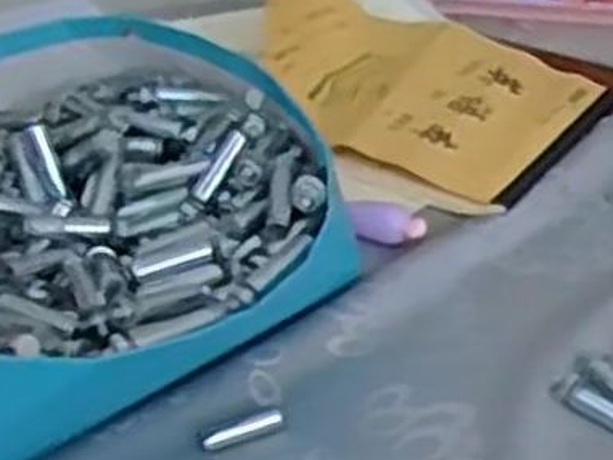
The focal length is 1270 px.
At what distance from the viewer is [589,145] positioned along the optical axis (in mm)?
795

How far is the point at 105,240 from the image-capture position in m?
0.632

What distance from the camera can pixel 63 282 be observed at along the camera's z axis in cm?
60.5

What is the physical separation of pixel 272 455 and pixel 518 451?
0.115 m

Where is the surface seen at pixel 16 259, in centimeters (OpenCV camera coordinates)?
(-13.6, 1.4, 60.8)

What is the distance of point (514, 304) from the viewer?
66.8cm

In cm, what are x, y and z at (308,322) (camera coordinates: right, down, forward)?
(0.1, 4.9, 66.3)

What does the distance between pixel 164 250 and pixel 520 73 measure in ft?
1.138

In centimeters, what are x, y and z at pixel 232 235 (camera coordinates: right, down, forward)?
(-3.5, 0.3, 61.8)

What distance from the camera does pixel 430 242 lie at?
71.8 cm

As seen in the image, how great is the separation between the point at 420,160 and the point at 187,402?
0.260m

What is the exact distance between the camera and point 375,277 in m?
0.697

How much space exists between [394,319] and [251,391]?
0.096m

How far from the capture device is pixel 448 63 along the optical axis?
86.3cm

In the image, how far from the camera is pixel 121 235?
0.635 metres

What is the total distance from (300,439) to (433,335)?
101 millimetres

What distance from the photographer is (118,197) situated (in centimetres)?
65.5
